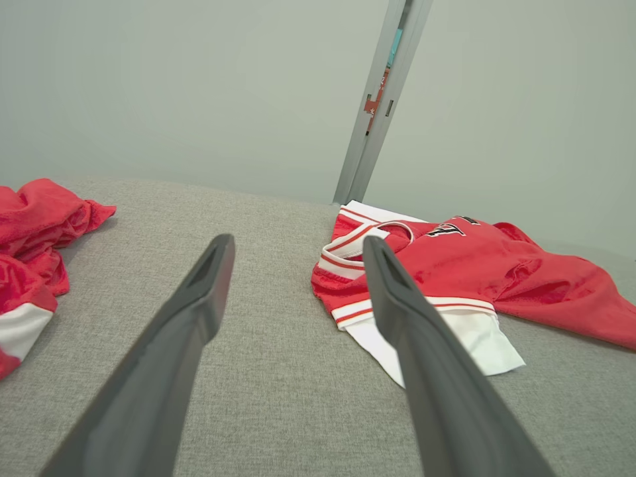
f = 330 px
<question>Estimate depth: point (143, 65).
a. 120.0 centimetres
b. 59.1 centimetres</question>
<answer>b</answer>
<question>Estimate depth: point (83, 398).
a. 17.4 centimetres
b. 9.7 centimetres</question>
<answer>a</answer>
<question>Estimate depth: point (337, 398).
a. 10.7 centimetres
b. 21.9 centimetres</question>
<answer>b</answer>
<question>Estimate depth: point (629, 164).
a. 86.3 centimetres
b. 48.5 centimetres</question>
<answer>a</answer>
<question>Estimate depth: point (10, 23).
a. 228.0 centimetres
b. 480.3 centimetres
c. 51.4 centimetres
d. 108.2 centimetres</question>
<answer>c</answer>
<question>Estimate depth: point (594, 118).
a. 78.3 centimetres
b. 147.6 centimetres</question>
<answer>a</answer>
